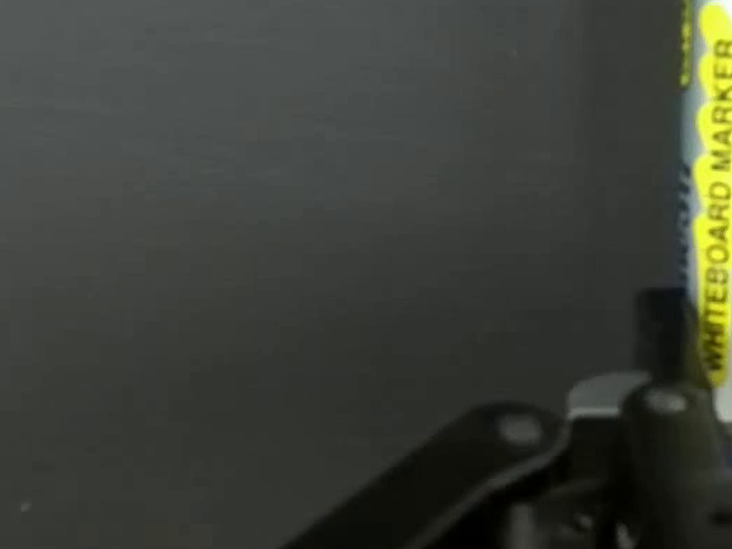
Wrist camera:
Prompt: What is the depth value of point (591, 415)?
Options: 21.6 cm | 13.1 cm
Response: 13.1 cm

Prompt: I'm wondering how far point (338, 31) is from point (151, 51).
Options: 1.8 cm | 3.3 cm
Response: 3.3 cm

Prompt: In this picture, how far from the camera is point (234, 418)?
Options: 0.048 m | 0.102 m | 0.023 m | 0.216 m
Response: 0.216 m

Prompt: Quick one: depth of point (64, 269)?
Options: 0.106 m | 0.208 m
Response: 0.208 m

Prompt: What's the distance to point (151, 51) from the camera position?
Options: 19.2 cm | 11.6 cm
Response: 19.2 cm

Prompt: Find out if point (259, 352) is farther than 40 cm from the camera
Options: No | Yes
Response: No

